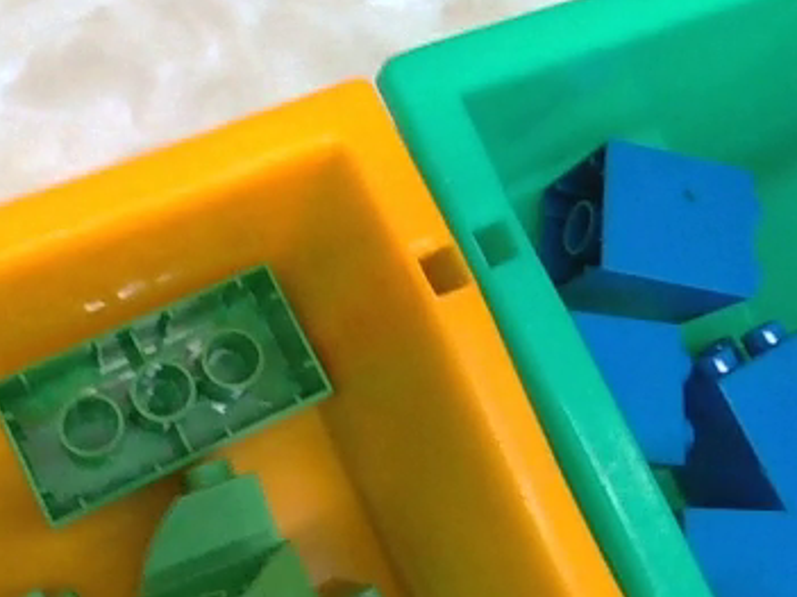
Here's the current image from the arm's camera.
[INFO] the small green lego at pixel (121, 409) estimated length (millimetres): 62
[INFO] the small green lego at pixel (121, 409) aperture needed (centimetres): 3.0
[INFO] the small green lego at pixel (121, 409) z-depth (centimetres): 18.3
